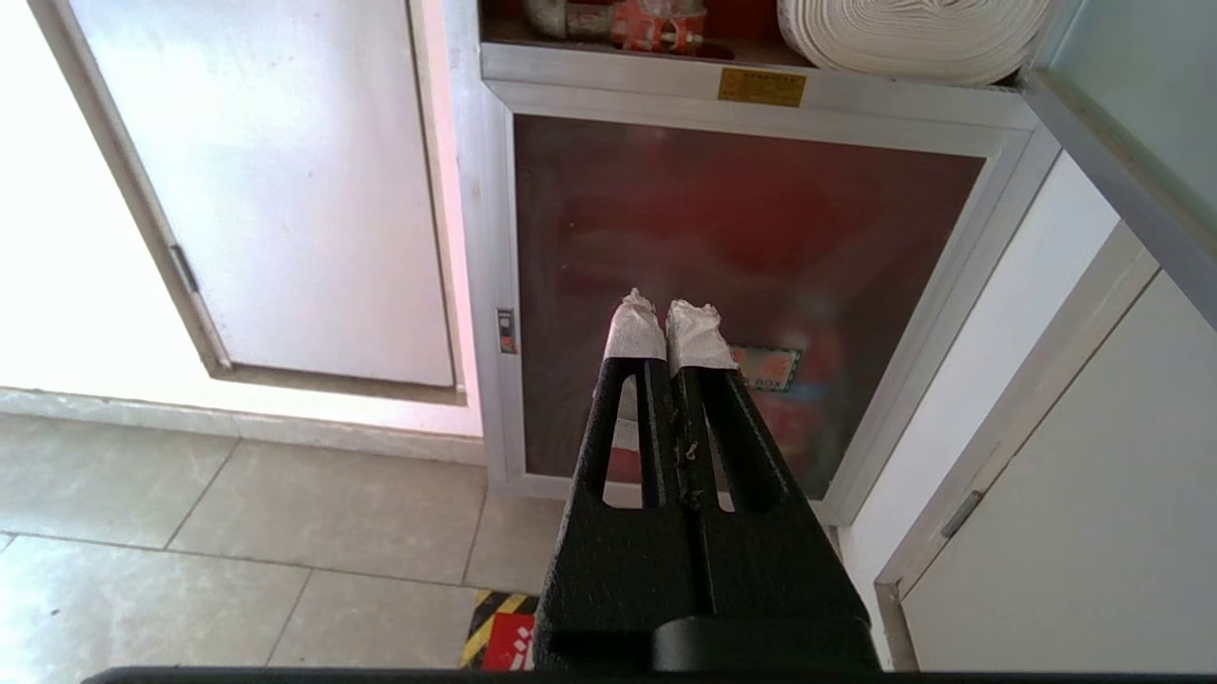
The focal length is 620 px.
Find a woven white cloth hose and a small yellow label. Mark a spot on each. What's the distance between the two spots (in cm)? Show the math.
Woven white cloth hose: pixel (953, 41), depth ≈ 67.9 cm
Small yellow label: pixel (745, 86), depth ≈ 69.6 cm
Gap in the image plane ≈ 23.2 cm
Depth gap = 69.6 − 67.9 = 1.7 cm
Distance = √(gap in the image plane² + depth gap²) = √(23.2² + 1.7²) = 23.3 cm
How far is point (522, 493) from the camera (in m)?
1.193
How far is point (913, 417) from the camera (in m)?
0.999
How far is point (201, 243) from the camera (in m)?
1.154
